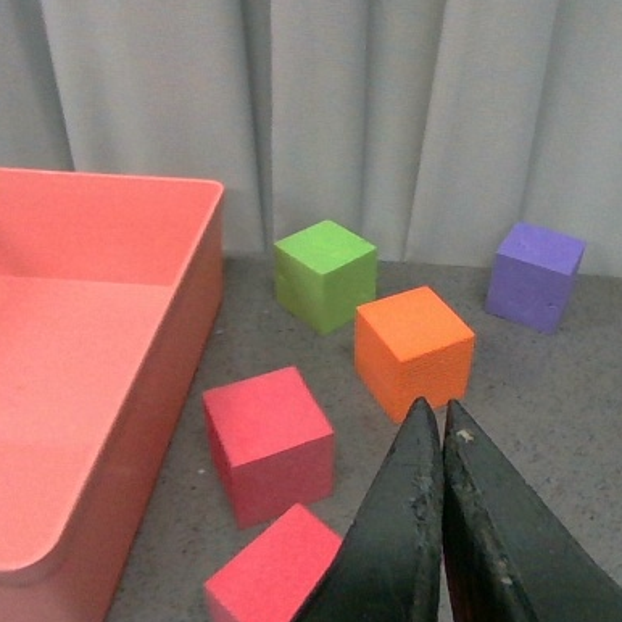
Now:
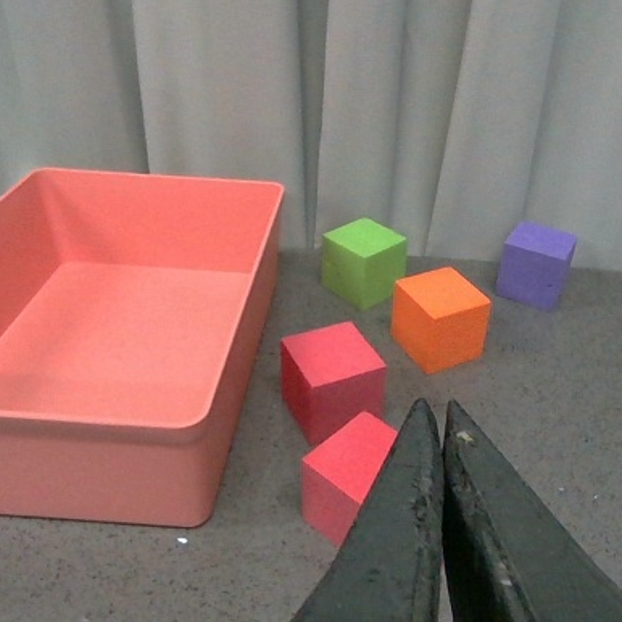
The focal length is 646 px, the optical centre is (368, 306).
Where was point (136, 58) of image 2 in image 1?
[46, 27]
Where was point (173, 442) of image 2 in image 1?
[7, 583]
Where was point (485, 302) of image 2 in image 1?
[468, 335]
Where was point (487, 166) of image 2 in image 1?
[476, 158]
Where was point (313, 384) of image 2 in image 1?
[235, 461]
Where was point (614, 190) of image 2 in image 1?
out of view
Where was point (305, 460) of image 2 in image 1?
[209, 584]
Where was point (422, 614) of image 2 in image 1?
on the gripper
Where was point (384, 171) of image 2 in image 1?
[351, 163]
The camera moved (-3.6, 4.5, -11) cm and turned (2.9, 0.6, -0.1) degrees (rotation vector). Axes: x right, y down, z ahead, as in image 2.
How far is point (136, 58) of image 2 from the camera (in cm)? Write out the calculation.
In image 1: (46, 27)
Lens distortion: small
Corrected for the turn = (46, 27) rotated by (-2.9, -0.6, 0.1) degrees = (45, 63)
Parallax in x = 45 − 136 = -91 px
Pixels from centre = 45 − 368 = -323 px
Depth = (focal length × move right − pixels from centre × move ahead) ÷ parallax = (646 × (-3.6) − (-323) × (-11)) ÷ (-91) = (-2325.6 − 3553) ÷ (-91) = -5878.6 ÷ (-91) = 64.6 cm
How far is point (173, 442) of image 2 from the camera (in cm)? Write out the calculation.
In image 1: (7, 583)
Lens distortion: small
Corrected for the turn = (7, 583) rotated by (-2.9, -0.6, 0.1) degrees = (-11, 624)
Parallax in x = -11 − 173 = -184 px
Pixels from centre = -11 − 368 = -379 px
Depth = (focal length × move right − pixels from centre × move ahead) ÷ parallax = (646 × (-3.6) − (-379) × (-11)) ÷ (-184) = (-2325.6 − 4169) ÷ (-184) = -6494.6 ÷ (-184) = 35.3 cm
